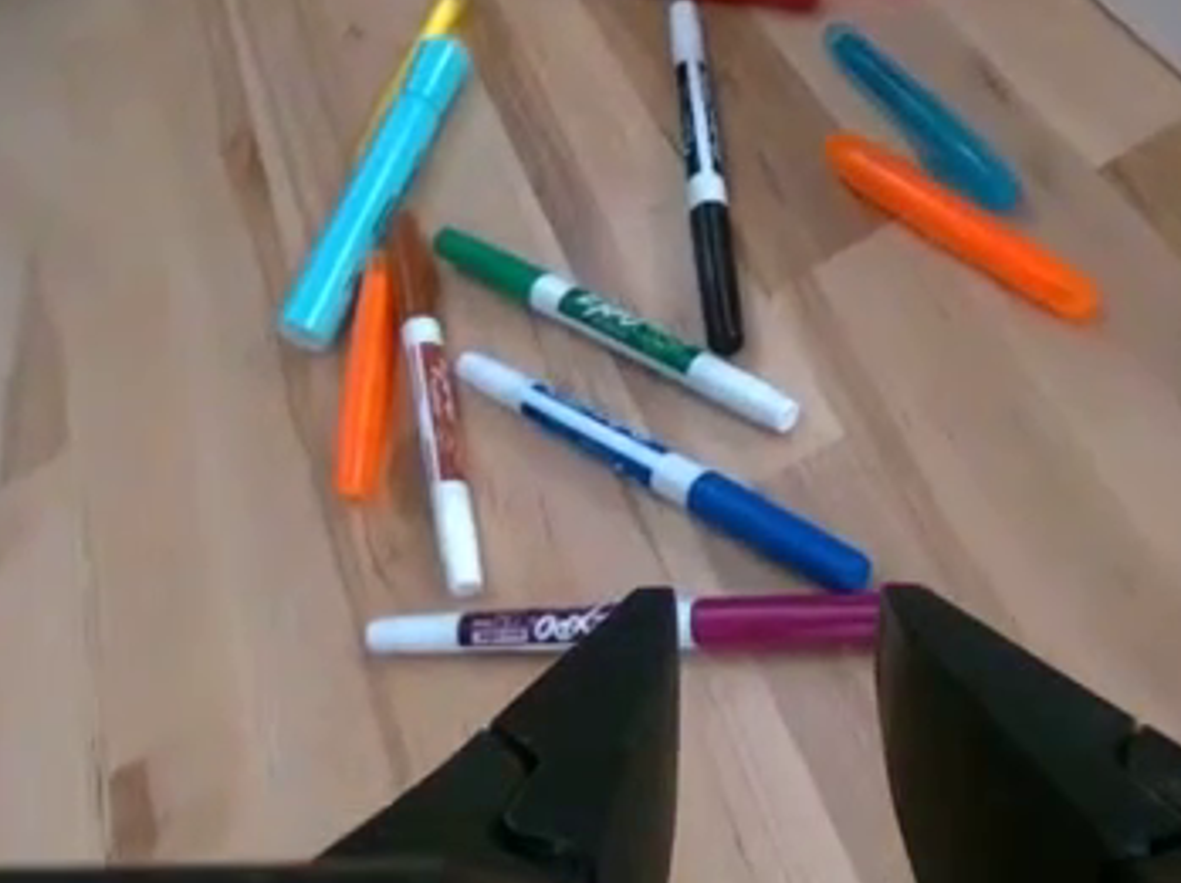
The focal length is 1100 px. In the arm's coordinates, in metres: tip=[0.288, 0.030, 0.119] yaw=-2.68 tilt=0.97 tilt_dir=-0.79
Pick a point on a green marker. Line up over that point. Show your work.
Green marker: pixel (600, 319)
Where the gripper would land: (1013, 855)
Error right in the picture ≈ -0.086 m
Error up in the picture ≈ 0.142 m
Picture right, in the arm's axes = (cos(yaw), sin(yaw)) = (cos(-2.68), sin(-2.68)) = (-0.895, -0.445)
Picture up, in the arm's axes = (-sin(yaw), cos(yaw)) = (0.445, -0.895)
Move = error right × picture right + error up × picture up = -0.086 × (-0.895, -0.445) + 0.142 × (0.445, -0.895) = (0.140, -0.089) m
Goal = tip + move = (0.288, 0.030) + (0.140, -0.089) = (0.428, -0.059) m
Length of the move = √(0.140² + (-0.089)²) = 0.166 m
Lined up before moving (within 0.02 m)? 0.166 ≥ 0.02, so no
